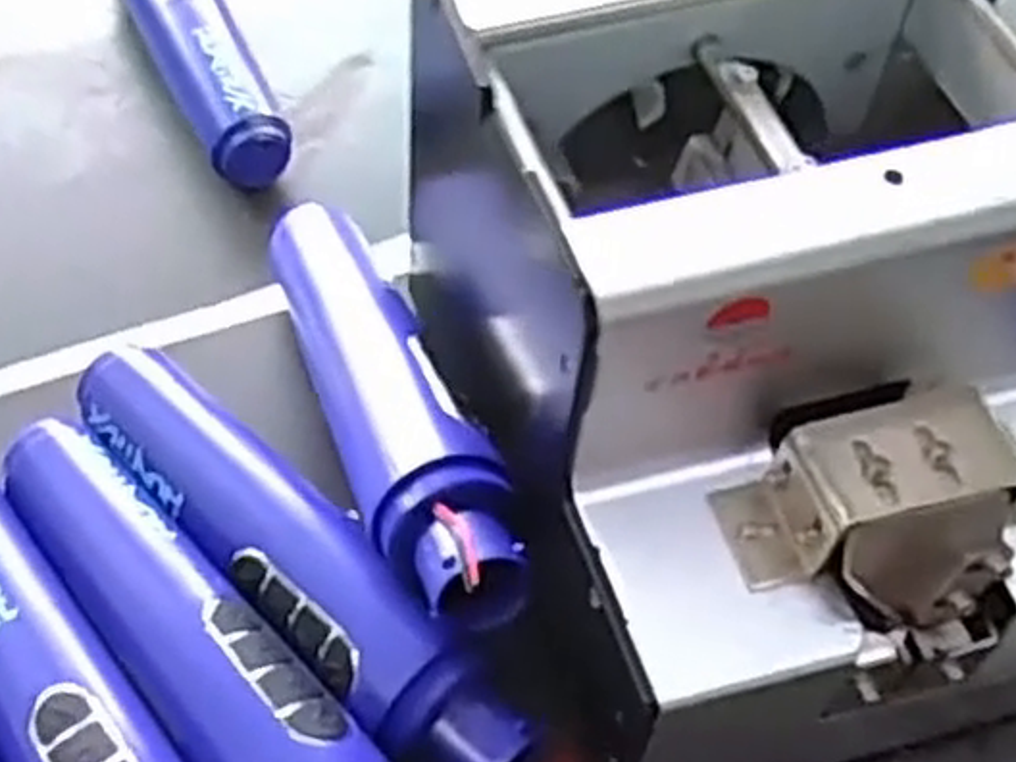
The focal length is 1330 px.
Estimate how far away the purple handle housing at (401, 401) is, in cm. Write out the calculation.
Edge pixels: (312, 201), (483, 630)
Physical span ≈ 13.4 cm
Apparent span = √((483 - 312)² + (630 - 201)²) = 462 px
Depth = focal length × physical span / apparent span = 1330 × 13.4 / 462 = 38.6 cm
